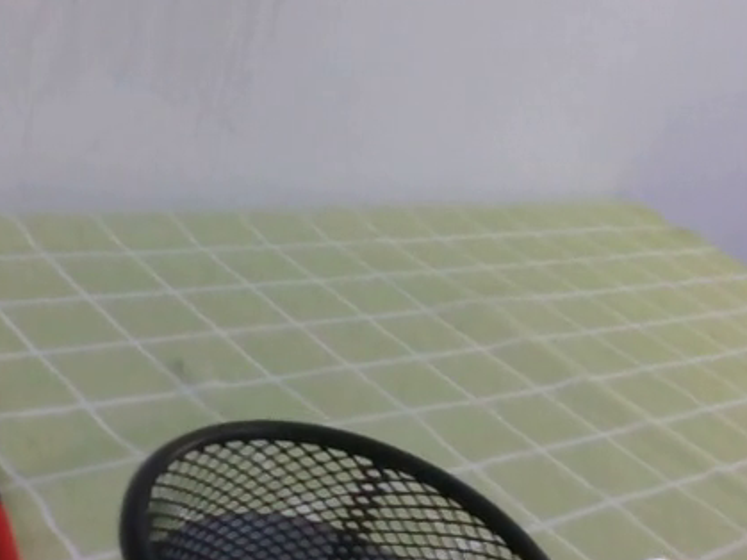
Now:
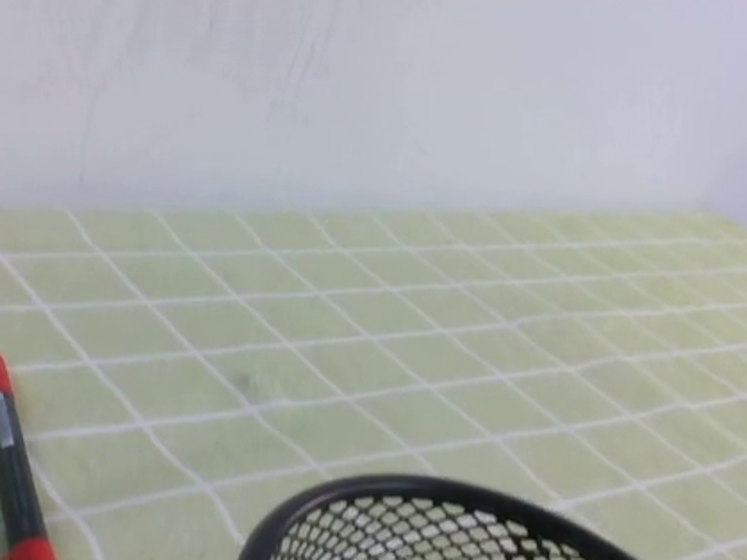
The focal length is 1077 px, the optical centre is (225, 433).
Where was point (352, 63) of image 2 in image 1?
[275, 74]
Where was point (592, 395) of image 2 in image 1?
[502, 370]
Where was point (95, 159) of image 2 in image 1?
[39, 169]
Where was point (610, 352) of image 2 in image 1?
[521, 332]
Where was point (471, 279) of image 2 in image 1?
[394, 270]
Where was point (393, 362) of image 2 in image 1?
[318, 346]
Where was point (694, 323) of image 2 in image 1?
[602, 305]
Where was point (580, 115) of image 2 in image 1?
[494, 115]
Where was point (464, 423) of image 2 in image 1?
[382, 398]
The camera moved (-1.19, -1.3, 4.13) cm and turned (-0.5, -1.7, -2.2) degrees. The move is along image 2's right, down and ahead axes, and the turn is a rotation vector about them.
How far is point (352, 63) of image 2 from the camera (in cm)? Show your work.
Match in image 1: (275, 74)
Lens distortion: small
With the camera's turn undone = (275, 74) rotated by (0.5, 1.7, 2.2) degrees = (321, 66)
Parallax in x = 321 - 352 = -31 px
Pixels from centre = 321 - 225 = 96 px
Depth = (focal length · move right - pixels from centre · move ahead) / parallax = (1077 · (-1.19) - 96 · 4.13) / (-31) = (-1281.63 - 396.48) / (-31) = -1678.11 / (-31) = 54.1 cm
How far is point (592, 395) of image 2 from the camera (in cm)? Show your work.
Match in image 1: (502, 370)
Lens distortion: small
With the camera's turn undone = (502, 370) rotated by (0.5, 1.7, 2.2) degrees = (539, 371)
Parallax in x = 539 - 592 = -53 px
Pixels from centre = 539 - 225 = 314 px
Depth = (focal length · move right - pixels from centre · move ahead) / parallax = (1077 · (-1.19) - 314 · 4.13) / (-53) = (-1281.63 - 1296.82) / (-53) = -2578.45 / (-53) = 48.6 cm
